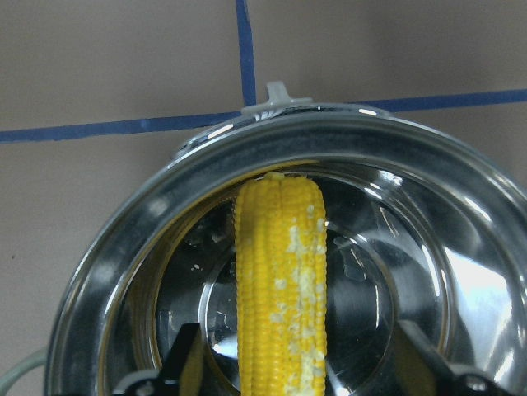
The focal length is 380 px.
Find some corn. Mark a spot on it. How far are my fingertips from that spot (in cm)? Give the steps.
Where the fingertips would meet: at (295, 336), depth ≈ 16.0 cm
Corn: at (278, 212), depth ≈ 19.8 cm
Ahead = object depth - fingertip depth = 19.8 - 16.0 = 3.8 cm
Right of the fingertips ≈ -0.6 cm
Down from the fingertips ≈ -5.1 cm
Straight-line distance = √(ahead² + right² + down²) = √(3.8² + (-0.6)² + (-5.1)²) = 6.4 cm
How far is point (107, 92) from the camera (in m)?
0.28
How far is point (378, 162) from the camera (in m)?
0.17
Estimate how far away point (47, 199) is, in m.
0.28
